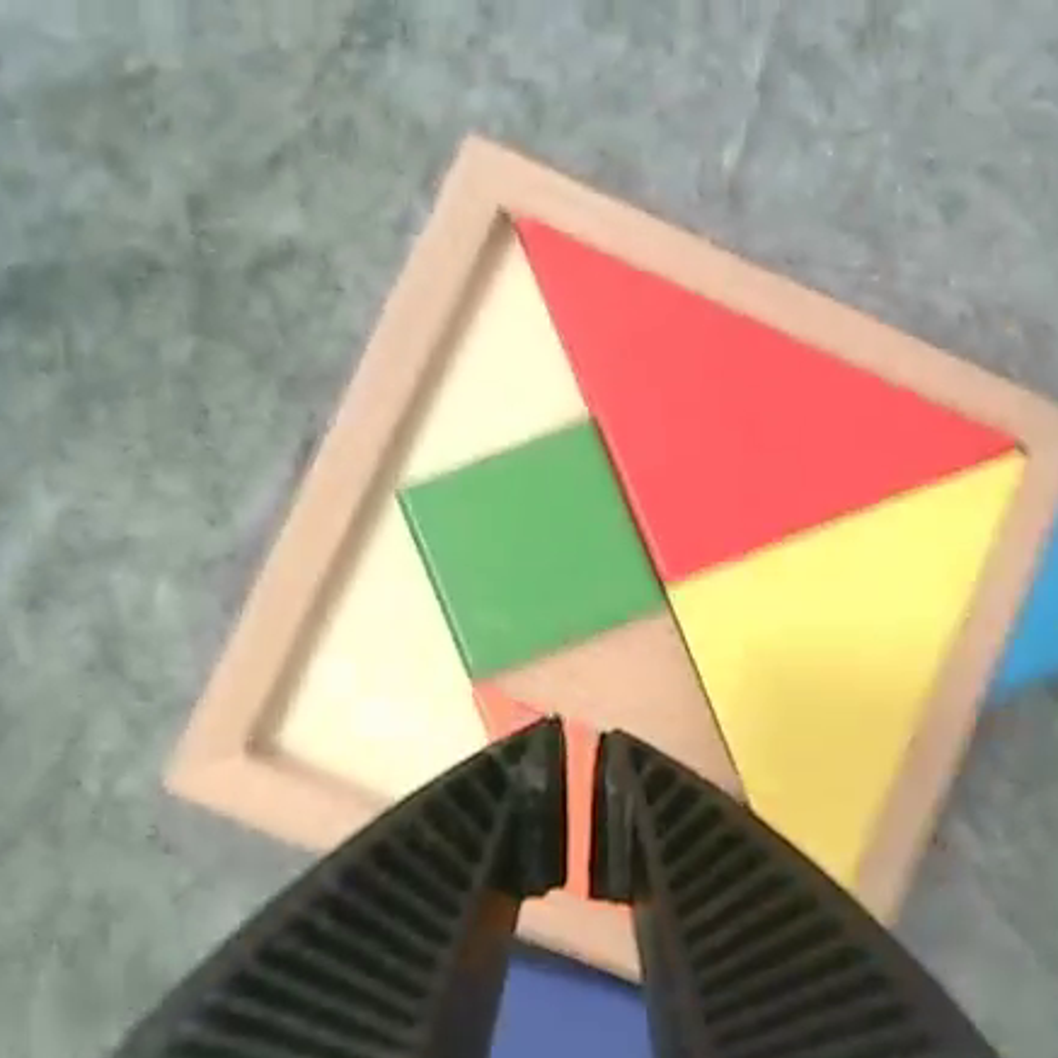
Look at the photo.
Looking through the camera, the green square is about 184 mm away.
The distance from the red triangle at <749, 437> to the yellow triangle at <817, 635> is 36 mm.
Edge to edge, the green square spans 35 mm.
